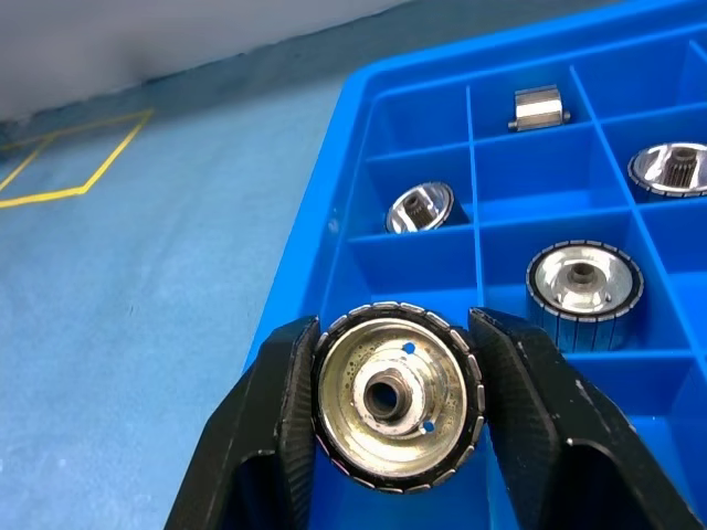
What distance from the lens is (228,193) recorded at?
290 mm

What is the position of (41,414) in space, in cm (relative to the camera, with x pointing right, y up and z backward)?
(-14.8, -6.9, -20.2)

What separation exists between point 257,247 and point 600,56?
19.0cm

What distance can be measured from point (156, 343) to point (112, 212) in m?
0.152

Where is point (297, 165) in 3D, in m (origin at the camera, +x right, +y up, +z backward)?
(-0.039, 0.070, -0.290)

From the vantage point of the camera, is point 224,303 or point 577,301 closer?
point 577,301

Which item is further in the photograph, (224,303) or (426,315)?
(224,303)

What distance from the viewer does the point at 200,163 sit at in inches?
13.01

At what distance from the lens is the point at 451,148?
0.614 feet

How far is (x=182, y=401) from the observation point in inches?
7.36

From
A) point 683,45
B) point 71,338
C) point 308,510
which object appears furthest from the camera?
point 71,338

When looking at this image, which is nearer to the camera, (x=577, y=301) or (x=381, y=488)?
(x=381, y=488)

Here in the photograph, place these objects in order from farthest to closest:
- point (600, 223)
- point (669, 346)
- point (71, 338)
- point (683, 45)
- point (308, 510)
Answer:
point (71, 338) > point (683, 45) > point (600, 223) > point (669, 346) > point (308, 510)

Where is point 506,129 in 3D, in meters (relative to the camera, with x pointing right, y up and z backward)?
(0.075, 0.069, -0.214)

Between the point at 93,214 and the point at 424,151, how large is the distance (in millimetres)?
266

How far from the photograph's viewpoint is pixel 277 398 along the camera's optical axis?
0.071 meters

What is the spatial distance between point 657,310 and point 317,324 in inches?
3.97

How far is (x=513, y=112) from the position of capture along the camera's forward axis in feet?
0.682

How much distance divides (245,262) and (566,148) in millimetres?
165

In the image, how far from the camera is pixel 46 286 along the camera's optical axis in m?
0.275

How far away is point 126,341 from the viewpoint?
0.221m

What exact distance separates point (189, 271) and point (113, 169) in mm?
192

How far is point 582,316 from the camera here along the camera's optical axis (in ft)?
0.438
